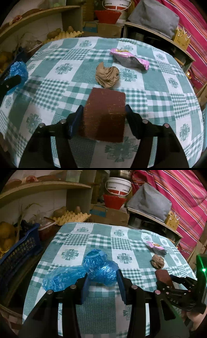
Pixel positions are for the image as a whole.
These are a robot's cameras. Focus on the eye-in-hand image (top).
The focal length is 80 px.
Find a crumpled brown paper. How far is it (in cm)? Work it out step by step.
Pixel: (107, 76)
Endpoints: (95, 72), (118, 80)
Size in the image = sqrt((118 - 95)^2 + (80 - 72)^2) = 24 px
Actual size ≈ 4.2 cm
Distance from the camera = focal length * actual size / size in the image = 80 * 4.2 / 24 = 14.0 cm
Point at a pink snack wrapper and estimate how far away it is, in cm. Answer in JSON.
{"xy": [129, 59], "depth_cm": 16.9}
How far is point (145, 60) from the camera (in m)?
0.21
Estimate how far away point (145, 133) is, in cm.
5.6
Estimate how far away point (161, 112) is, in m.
0.12
